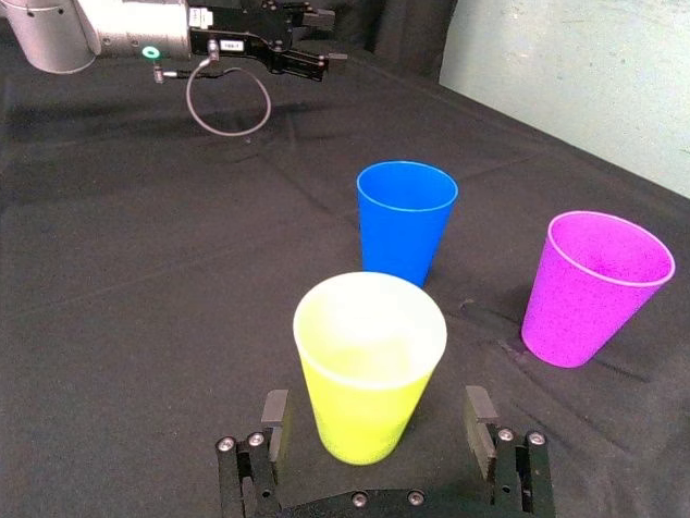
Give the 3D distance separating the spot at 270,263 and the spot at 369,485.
18.1 cm.

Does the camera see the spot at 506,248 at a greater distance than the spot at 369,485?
Yes.

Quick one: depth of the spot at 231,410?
23.6 cm.

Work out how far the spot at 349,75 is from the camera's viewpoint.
71.2 cm.

